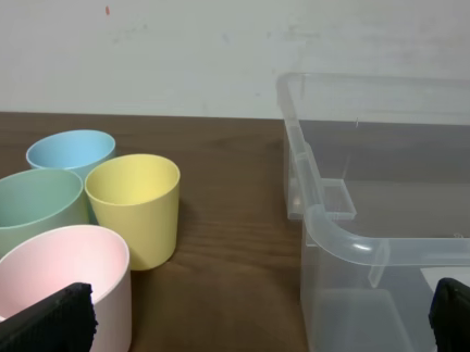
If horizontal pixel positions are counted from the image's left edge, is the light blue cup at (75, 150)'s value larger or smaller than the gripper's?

smaller

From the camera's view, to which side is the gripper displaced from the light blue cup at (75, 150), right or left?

right

